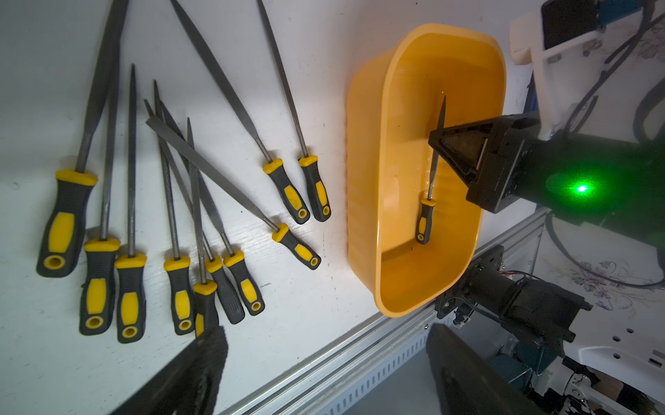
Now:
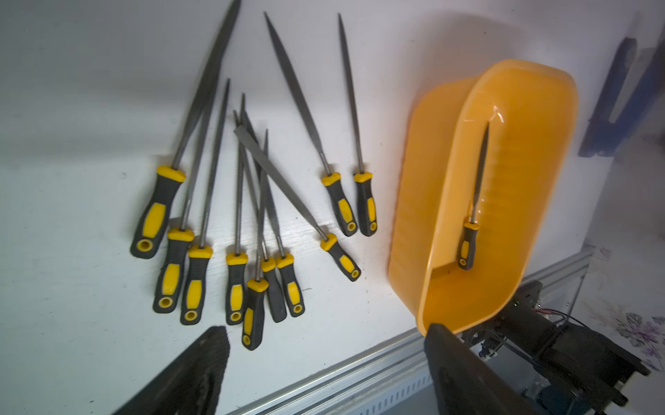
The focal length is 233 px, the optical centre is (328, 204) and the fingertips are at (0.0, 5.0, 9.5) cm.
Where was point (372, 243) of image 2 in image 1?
[330, 229]
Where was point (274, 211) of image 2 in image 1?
[213, 207]
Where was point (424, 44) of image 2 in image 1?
[353, 16]
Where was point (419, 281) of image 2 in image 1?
[373, 260]
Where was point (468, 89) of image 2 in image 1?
[390, 55]
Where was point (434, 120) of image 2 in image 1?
[366, 93]
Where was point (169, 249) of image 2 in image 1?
[90, 262]
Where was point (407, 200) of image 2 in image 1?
[354, 181]
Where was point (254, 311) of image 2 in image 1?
[204, 316]
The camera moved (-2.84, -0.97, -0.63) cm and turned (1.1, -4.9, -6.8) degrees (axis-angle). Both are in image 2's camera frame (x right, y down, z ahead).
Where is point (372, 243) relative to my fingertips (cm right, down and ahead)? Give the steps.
Match in image 1: (330, 229)
Lens distortion: small
With the camera's turn undone = (330, 229) rotated by (-1.1, 4.9, 6.8) degrees = (347, 235)
Parallax in x = 347 - 372 = -25 px
Pixels from centre = 347 - 328 = 19 px
Depth = (focal length * move right - pixels from centre * move ahead) / parallax = (233 * (-2.84) - 19 * (-0.63)) / (-25) = (-661.72 - (-11.97)) / (-25) = -649.75 / (-25) = 26.0 cm
Right of the camera ~ 4.9 cm
Down from the camera ~ 4.1 cm
Offset = (right, down, depth) - fingertips = (4.9, 4.1, 26.0) - (0.0, 5.0, 9.5) = (4.9, -0.9, 16.5) cm
If I closed now, would that point be between the fingertips? no
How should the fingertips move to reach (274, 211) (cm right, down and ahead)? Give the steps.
Match in image 1: (213, 207)
Lens distortion: small
With the camera's turn undone = (213, 207) rotated by (-1.1, 4.9, 6.8) degrees = (237, 199)
Parallax in x = 237 - 274 = -37 px
Pixels from centre = 237 - 328 = -91 px
Depth = (focal length * move right - pixels from centre * move ahead) / parallax = (233 * (-2.84) - (-91) * (-0.63)) / (-37) = (-661.72 - 57.33) / (-37) = -719.05 / (-37) = 19.4 cm
Right of the camera = (x - centre x) * depth / focal length = (274 - 328) * 19.4 / 233 = -4.5 cm
Down from the camera = (y - centre y) * depth / focal length = (211 - 204) * 19.4 / 233 = 0.6 cm
Offset = (right, down, depth) - fingertips = (-4.5, 0.6, 19.4) - (0.0, 5.0, 9.5) = (-4.5, -4.4, 9.9) cm
If I closed now, would that point be between the fingertips? no
